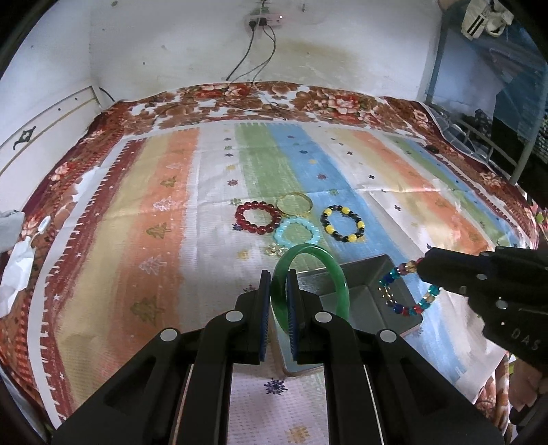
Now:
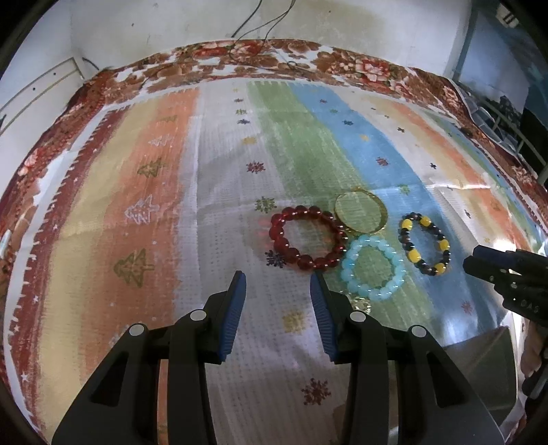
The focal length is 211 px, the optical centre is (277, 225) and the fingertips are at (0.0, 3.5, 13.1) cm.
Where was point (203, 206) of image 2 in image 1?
[201, 203]
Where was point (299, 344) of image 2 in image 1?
[244, 265]
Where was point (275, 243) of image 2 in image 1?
[237, 220]
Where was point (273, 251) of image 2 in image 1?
[237, 223]
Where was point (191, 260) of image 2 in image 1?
[192, 227]
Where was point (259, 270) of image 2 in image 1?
[228, 232]
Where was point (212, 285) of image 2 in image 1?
[203, 239]
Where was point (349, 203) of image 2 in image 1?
[288, 201]
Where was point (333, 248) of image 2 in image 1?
[271, 222]
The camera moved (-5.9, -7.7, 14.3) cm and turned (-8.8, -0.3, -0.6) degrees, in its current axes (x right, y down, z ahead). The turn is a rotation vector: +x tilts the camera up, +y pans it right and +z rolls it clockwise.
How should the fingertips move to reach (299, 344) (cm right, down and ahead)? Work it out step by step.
Match in image 1: (244, 265)
Lens distortion: too large to triangulate
Depth ≈ 13.7 cm
Right of the camera ≈ 1.6 cm
Down from the camera ≈ 8.7 cm
Offset = (right, down, depth) − fingertips = (1.6, 8.7, 13.7) − (0.0, 3.5, 13.1) = (1.6, 5.2, 0.6) cm
Between the fingers? no
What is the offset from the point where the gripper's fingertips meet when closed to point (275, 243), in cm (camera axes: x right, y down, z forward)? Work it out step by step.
Match in image 1: (237, 220)
Lens distortion: small
Without the rotation = (237, 220) rotated by (8.8, 0.3, 0.6) degrees = (238, 187)
Shift in y = 187 − 243 = -56 px
Pixels from centre = 187 − 225 = -38 px
Depth = (focal length × move down − pixels from centre × move ahead) / shift = (211 × (-7.7) − (-38) × 14.3) / (-56) = (-1624.7 − (-543.4)) / (-56) = -1081.3 / (-56) = 19.3 cm
Right of the camera = (x − centre x) × depth / focal length = (275 − 277) × 19.3 / 211 = -0.2 cm
Down from the camera = (y − centre y) × depth / focal length = (243 − 225) × 19.3 / 211 = 1.6 cm
Offset = (right, down, depth) − fingertips = (-0.2, 1.6, 19.3) − (0.0, 3.5, 13.1) = (-0.2, -1.9, 6.2) cm
Between the fingers? no
